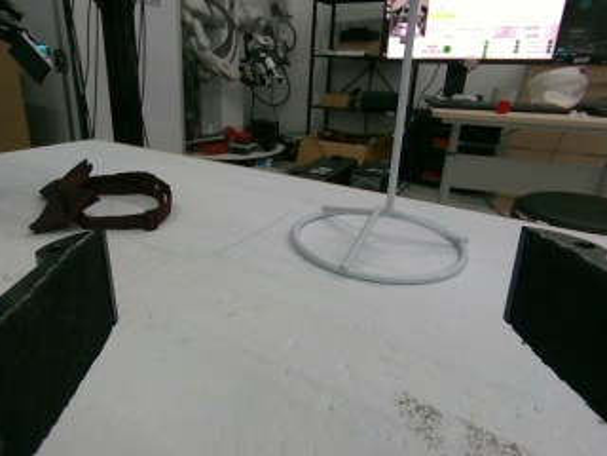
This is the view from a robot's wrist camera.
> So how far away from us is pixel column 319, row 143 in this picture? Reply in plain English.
Close to 9 ft.
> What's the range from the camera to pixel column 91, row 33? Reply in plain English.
I'd estimate 5 ft.
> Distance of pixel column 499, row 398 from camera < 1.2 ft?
Yes.
